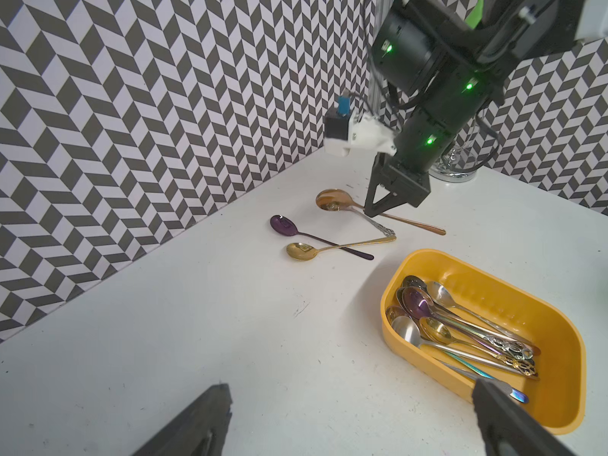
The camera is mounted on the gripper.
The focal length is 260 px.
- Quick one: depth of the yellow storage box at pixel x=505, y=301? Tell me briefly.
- Maybe 0.339 meters.
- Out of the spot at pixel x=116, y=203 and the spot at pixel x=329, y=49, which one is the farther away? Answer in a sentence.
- The spot at pixel x=329, y=49 is further away.
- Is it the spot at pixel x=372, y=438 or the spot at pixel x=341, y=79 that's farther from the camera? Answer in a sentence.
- That would be the spot at pixel x=341, y=79.
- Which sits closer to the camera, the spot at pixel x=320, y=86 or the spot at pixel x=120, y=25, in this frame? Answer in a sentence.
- The spot at pixel x=120, y=25 is nearer.
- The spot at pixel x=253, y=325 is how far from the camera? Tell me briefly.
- 0.392 meters or so.
